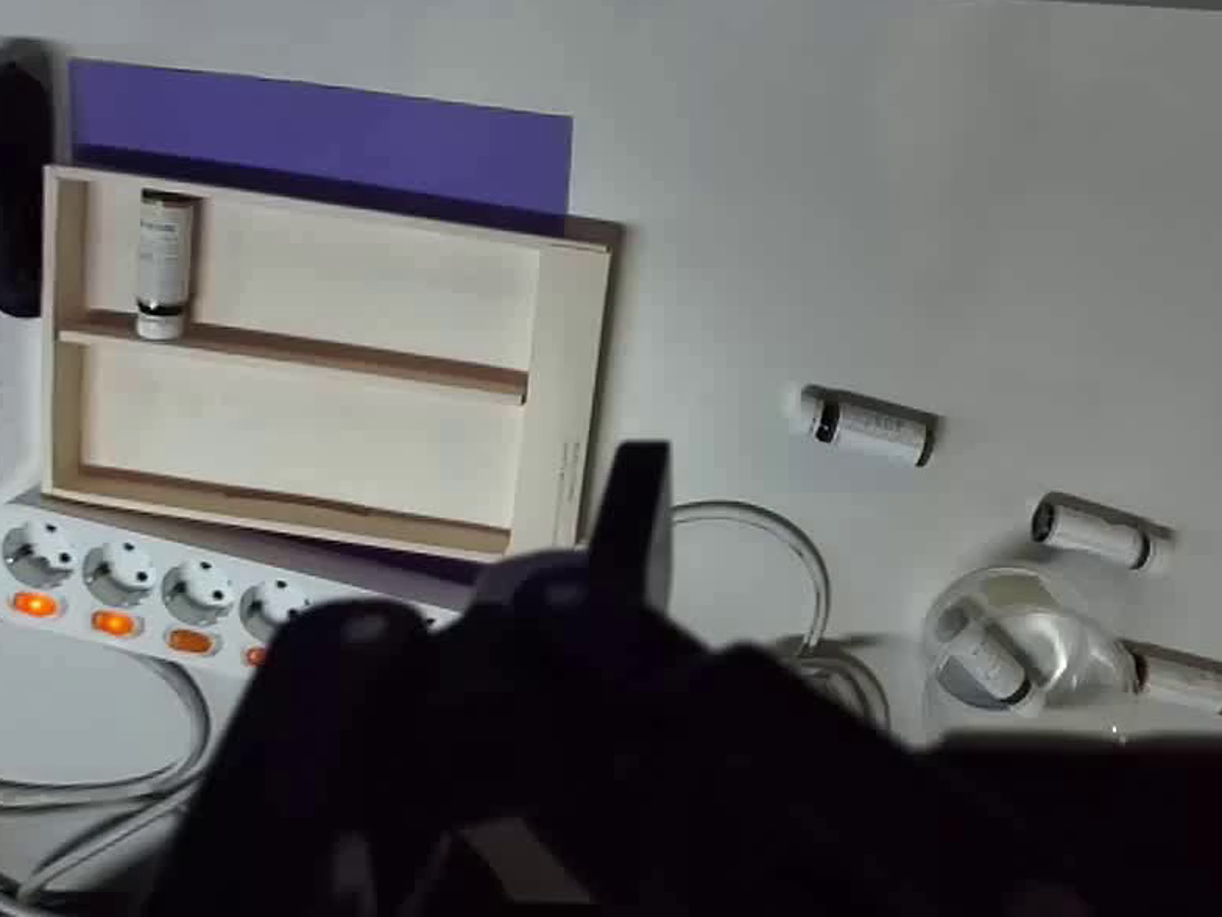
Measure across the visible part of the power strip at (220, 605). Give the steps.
Actual span: about 8.1 cm
Edge pixels: (210, 668), (233, 528)
Span in the image = sqrt((233 - 210)^2 + (668 - 528)^2) = 142 px
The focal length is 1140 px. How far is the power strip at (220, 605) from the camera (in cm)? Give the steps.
Depth = focal length * actual span / span in the image = 1140 * 8.1 / 142 = 65.0 cm
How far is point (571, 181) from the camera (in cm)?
60.6
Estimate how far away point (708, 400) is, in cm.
64.2
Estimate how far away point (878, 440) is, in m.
0.635
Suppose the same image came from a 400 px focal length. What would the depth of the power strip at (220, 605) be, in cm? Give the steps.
Depth = focal length * actual span / span in the image = 400 * 8.1 / 142 = 22.8 cm
